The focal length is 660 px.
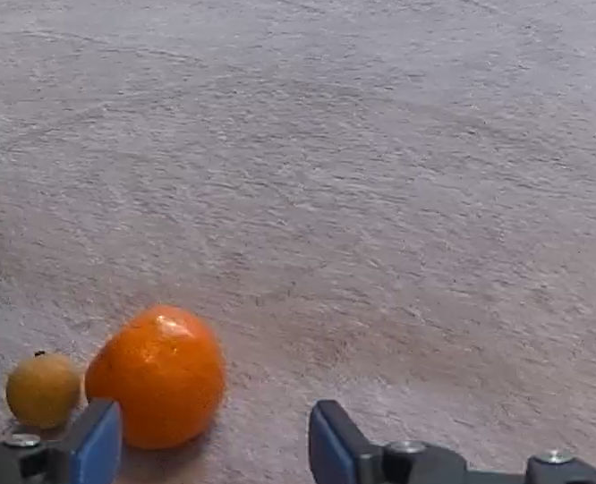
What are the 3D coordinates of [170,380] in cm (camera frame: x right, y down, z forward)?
(-3.8, 4.2, 20.0)

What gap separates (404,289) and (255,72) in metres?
0.160

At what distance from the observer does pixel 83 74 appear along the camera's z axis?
36.3 cm

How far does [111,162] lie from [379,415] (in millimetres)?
176

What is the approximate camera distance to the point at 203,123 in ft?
1.054

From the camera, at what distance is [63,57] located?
37.9 centimetres

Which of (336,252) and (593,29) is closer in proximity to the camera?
(336,252)

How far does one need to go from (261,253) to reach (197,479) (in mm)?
95

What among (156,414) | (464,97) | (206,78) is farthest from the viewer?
(206,78)

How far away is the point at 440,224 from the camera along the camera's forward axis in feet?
0.872

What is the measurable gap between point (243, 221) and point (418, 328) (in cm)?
8.7

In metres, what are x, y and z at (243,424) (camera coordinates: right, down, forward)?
(-0.017, 0.060, 0.216)

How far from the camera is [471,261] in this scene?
25.3 centimetres

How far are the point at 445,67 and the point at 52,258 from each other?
215 millimetres

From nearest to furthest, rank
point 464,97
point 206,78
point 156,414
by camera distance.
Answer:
point 156,414
point 464,97
point 206,78

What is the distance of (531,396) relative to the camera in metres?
0.213

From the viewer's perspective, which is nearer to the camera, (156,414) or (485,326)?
(156,414)

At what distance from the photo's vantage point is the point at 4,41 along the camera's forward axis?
1.324 feet

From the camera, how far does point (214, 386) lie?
0.207 m

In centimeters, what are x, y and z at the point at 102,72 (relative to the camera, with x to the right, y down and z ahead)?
(-10.9, -9.7, 36.3)

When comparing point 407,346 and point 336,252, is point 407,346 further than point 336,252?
No

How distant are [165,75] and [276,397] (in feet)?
0.669

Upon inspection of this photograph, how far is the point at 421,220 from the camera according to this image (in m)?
0.268
